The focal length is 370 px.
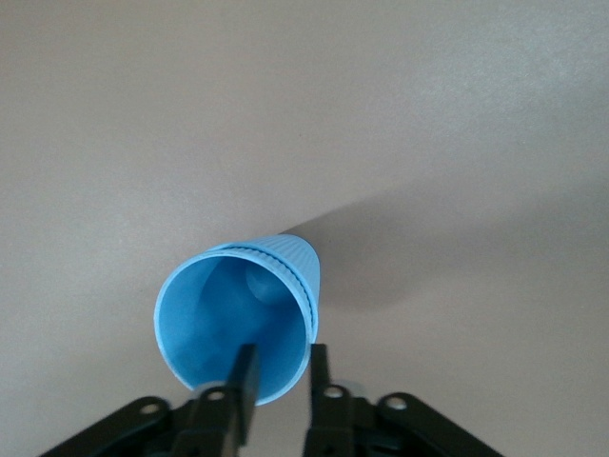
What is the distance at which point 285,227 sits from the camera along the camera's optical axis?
11.50 inches

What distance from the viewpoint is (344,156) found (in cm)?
27.6

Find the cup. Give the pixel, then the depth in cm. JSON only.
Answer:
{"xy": [233, 314], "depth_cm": 23.4}

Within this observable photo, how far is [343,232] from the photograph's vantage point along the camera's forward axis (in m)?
0.29

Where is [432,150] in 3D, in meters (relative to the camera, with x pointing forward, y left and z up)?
(0.265, -0.091, 0.057)

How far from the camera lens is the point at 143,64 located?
0.29 m

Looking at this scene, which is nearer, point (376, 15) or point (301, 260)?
point (301, 260)

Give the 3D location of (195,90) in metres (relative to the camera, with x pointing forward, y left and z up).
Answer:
(0.284, 0.086, 0.108)

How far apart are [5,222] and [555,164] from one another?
0.46 metres

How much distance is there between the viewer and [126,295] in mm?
326

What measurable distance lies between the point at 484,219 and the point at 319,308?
143 millimetres

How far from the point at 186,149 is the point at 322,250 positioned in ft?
0.45

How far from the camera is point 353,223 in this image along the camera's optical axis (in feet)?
0.93

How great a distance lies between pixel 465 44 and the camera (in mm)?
250

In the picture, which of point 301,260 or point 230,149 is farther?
point 230,149

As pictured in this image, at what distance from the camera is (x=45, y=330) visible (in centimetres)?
34.8

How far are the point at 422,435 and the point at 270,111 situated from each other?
240 millimetres

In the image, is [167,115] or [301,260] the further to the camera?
[167,115]
